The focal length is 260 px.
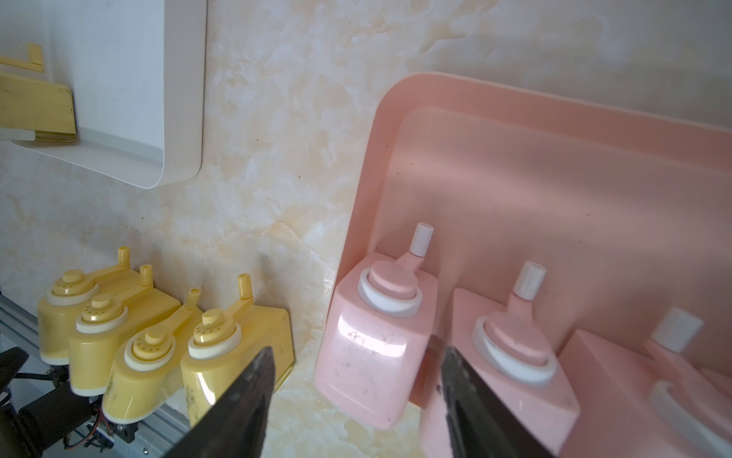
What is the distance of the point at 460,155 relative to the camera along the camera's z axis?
172 millimetres

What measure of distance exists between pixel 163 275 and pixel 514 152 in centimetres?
36.9

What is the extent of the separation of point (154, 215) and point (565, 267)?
1.260 feet

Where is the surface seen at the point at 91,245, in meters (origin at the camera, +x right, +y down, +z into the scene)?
(-0.358, 0.034, 0.343)

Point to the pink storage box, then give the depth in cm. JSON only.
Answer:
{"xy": [554, 166], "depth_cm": 15.5}

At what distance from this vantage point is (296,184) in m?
0.221

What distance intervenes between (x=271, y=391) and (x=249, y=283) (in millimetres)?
172

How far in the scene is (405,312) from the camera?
12.8 cm

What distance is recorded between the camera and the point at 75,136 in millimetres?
307

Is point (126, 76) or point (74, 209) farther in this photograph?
point (74, 209)

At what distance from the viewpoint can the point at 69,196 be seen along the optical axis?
0.342 metres

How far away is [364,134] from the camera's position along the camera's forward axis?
0.194 m

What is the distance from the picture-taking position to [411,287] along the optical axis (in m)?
0.131

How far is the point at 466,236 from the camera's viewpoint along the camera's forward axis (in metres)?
0.178

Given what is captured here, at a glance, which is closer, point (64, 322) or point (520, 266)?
point (520, 266)

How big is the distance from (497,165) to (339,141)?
11.3 cm

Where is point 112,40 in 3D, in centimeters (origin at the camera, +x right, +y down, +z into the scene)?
(-25.5, -17.4, 26.5)

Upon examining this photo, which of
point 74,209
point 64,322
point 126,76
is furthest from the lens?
point 74,209
